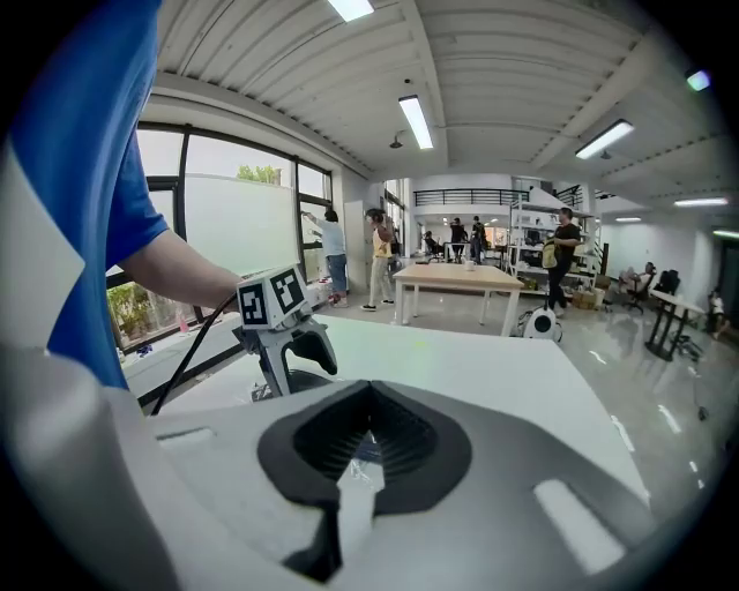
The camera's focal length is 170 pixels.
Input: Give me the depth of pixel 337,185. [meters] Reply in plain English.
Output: It's roughly 3.2 metres from the lens.
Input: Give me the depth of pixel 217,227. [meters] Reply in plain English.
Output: It's roughly 1.6 metres from the lens.
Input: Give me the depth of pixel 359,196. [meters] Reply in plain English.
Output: It's roughly 3.7 metres from the lens.
